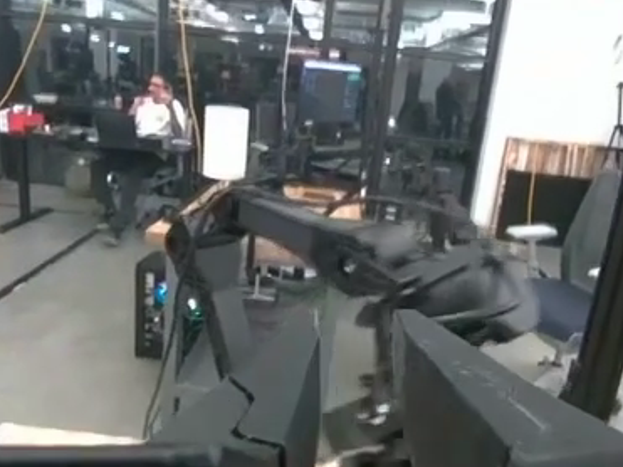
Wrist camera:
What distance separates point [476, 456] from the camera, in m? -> 0.07 m
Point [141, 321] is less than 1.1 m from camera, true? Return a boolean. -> False
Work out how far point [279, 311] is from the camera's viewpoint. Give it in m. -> 2.85 m
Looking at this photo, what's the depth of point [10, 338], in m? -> 2.78 m
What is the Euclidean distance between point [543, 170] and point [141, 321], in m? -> 3.54 m
